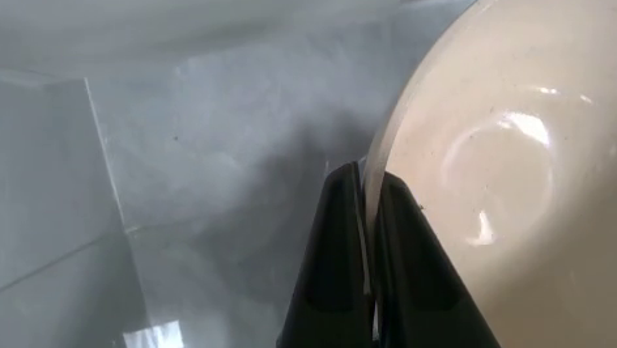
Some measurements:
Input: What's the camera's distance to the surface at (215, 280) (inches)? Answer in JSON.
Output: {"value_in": 28.1}
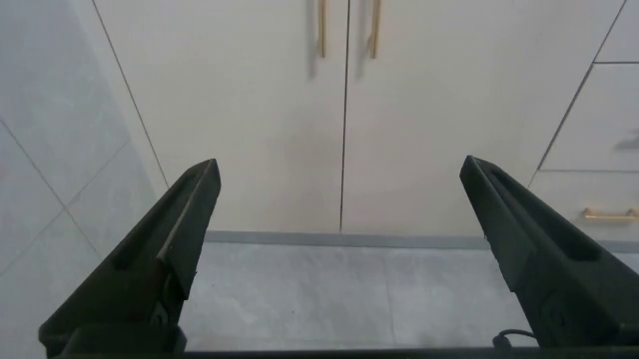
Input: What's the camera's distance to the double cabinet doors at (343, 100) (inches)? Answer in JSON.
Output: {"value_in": 23.8}
